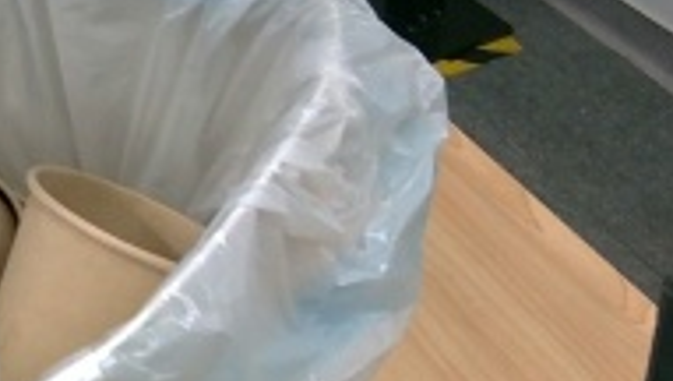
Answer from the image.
More than 50 centimeters between the camera and the point at (149, 220)?
Answer:
no
How far from the camera would you say the point at (209, 19) is (cm)? A rough figure will do.
Answer:
about 25 centimeters
Which one is more in the foreground, the point at (195, 12) or the point at (565, 178)?
Answer:
the point at (195, 12)
Which one's further back, the point at (628, 125) or the point at (8, 72)?
Answer:
the point at (628, 125)
How far does the camera sit from the point at (195, 280) (cm)? A rough figure will do.
Answer:
about 15 centimeters
how far between the point at (209, 19) and the point at (195, 280)
Report lengths in cm. A rough figure will do.
Answer:
about 12 centimeters
Compute the norm of the vector from the point at (149, 220) to the point at (565, 178). Report lengths in cm. A rough figure will do.
Answer:
about 126 centimeters
